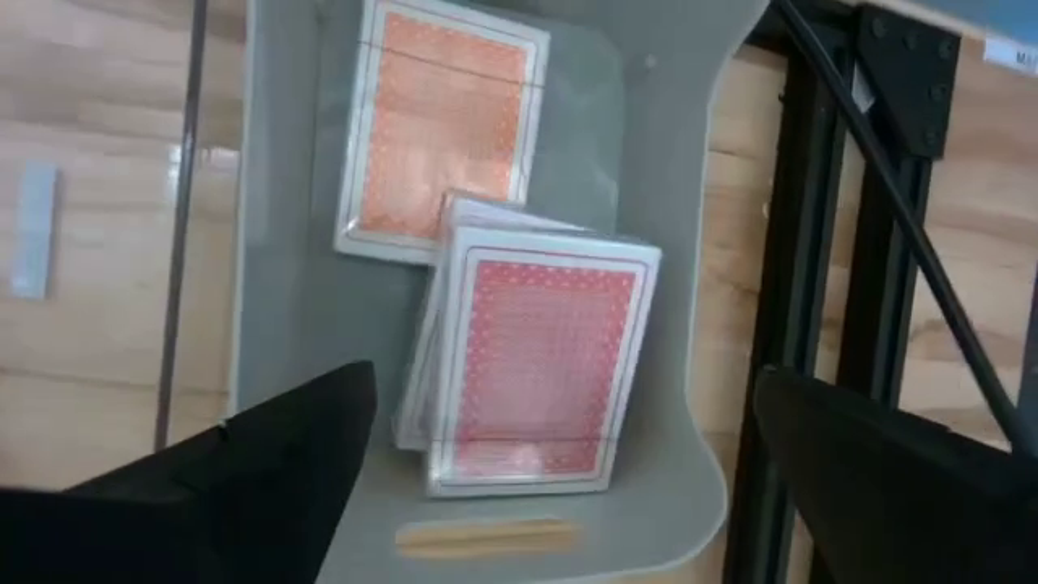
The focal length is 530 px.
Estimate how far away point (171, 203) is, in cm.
18.2
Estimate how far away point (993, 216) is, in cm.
28.4
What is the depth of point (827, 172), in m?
0.238
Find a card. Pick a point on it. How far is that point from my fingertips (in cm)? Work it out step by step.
Where the fingertips would meet: pixel (570, 383), depth: about 10.9 cm
Card: pixel (451, 62), depth: about 18.4 cm
Ahead = object depth - fingertip depth = 18.4 - 10.9 = 7.5 cm
Right of the fingertips: about -3.4 cm
Down from the fingertips: about -10.0 cm
Distance = sqrt(ahead^2 + right^2 + down^2) = sqrt(7.5^2 + (-3.4)^2 + (-10.0)^2) = 13.0 cm
